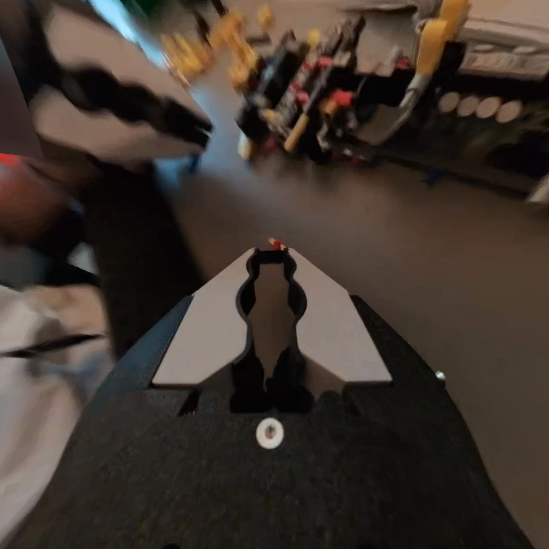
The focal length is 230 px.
Assess if the surface at (531, 271) is at a larger distance from the camera than the surface at (241, 89).
No.

Depth check: is the surface at (42, 371) in front of the surface at (521, 513) from the camera's point of view?
No.

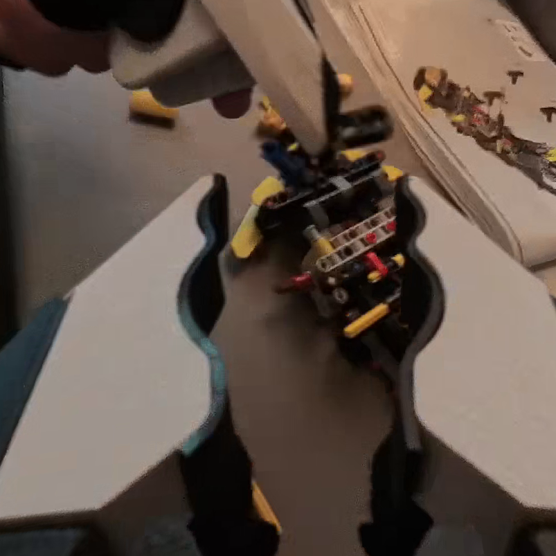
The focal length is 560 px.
Assess if the surface at (257, 267) is at a larger distance from the camera than the surface at (509, 97).
No.

Depth check: is the surface at (275, 1) in front of the surface at (381, 242) from the camera's point of view?
Yes.

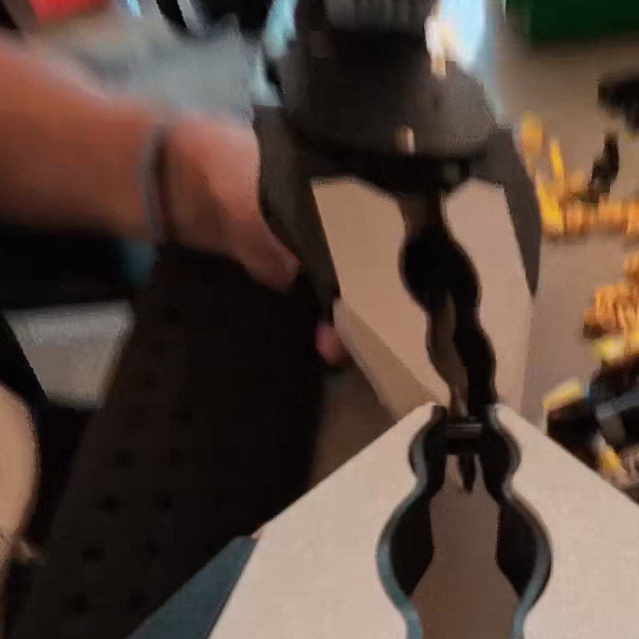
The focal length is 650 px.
Assess if the surface at (212, 104) is at a larger distance from the camera than the surface at (563, 191).
Yes.

Depth check: is the surface at (89, 501) in front of the surface at (292, 91) from the camera's point of view?
No.

